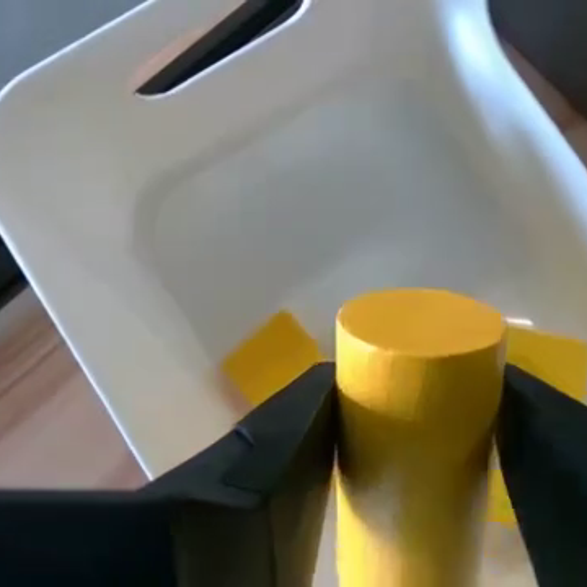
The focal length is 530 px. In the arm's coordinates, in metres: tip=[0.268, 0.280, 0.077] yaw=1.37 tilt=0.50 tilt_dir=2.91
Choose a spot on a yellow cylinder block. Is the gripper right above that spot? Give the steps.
Yellow cylinder block: at (419, 383)
Going straight down, the gripper lands at: (423, 390)
Offset right in the picture ≈ -0.003 m
Offset up in the picture ≈ 0.001 m
Picture right, in the arm's axes = (cos(yaw), sin(yaw)) = (cos(1.37), sin(1.37)) = (0.199, 0.980)
Picture up, in the arm's axes = (-sin(yaw), cos(yaw)) = (-0.980, 0.199)
Move = offset right × picture right + offset up × picture up = -0.003 × (0.199, 0.980) + 0.001 × (-0.980, 0.199) = (-0.002, -0.003) m
Target = tip + move = (0.268, 0.280) + (-0.002, -0.003) = (0.266, 0.277) m
Length of the move = √((-0.002)² + (-0.003)²) = 0.004 m
Lined up (within 0.02 m)? 0.004 < 0.02, so yes
